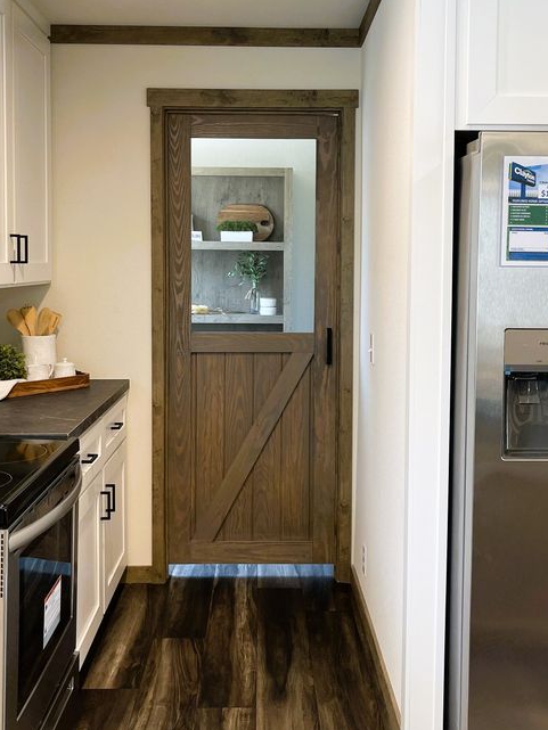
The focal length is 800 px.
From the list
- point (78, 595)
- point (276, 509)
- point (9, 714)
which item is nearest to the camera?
point (9, 714)

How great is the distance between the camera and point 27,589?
197cm

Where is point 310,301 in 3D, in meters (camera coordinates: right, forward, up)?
(0.17, 3.69, 0.30)

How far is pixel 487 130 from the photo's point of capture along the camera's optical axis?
7.13 ft

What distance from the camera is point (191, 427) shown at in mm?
3746

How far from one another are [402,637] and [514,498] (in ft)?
1.79

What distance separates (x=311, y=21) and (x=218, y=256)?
3.65 ft

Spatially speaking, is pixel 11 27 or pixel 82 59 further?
pixel 82 59

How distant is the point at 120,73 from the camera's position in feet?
11.4

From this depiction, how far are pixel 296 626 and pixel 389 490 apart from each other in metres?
0.94

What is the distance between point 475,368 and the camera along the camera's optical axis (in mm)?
2159

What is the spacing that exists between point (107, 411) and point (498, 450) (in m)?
1.54

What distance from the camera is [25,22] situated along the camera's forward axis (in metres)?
3.05

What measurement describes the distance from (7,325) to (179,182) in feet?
3.32

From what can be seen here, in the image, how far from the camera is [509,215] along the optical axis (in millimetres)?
2109

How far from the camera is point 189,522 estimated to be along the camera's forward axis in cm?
380

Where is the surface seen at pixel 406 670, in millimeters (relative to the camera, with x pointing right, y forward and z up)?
(380, 2352, -875)

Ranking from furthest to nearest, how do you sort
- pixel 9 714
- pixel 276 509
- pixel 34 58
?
pixel 276 509 → pixel 34 58 → pixel 9 714

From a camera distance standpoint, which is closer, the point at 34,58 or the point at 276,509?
the point at 34,58

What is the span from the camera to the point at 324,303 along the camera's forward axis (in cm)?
368

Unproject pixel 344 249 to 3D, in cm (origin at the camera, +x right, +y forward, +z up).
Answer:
(32, 359, 52)

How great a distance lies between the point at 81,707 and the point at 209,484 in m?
1.27

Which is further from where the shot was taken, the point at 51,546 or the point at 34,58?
the point at 34,58
